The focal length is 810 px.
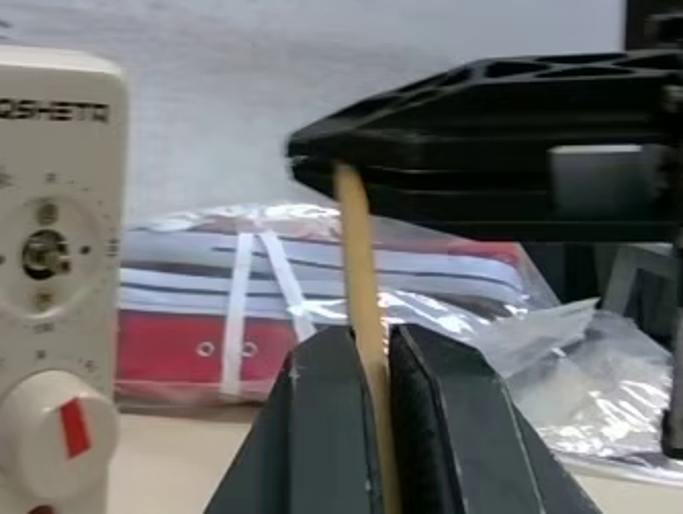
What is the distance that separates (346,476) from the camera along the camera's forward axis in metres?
0.066

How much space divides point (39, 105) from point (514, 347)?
0.315 metres

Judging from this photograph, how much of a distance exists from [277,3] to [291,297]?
1.134 ft

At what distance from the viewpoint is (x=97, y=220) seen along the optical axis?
0.227 metres

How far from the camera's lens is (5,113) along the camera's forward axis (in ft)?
0.659

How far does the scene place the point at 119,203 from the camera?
9.09 inches

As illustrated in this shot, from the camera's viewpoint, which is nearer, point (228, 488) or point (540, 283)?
point (228, 488)

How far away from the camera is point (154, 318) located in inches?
17.09

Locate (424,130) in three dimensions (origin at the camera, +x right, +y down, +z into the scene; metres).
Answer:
(0.014, -0.022, 0.144)

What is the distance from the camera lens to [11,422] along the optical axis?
0.733 ft

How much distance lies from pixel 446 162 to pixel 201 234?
1.179 ft

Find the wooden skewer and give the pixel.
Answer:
(367,349)

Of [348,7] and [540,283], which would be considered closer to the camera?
[540,283]

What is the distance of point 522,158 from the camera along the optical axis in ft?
0.463

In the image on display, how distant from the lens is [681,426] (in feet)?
0.529

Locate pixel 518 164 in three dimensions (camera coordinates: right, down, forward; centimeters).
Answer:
(3.0, -1.6, 14.2)

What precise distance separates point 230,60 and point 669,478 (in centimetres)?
46.2

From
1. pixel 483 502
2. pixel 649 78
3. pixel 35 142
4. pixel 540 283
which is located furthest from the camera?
pixel 540 283
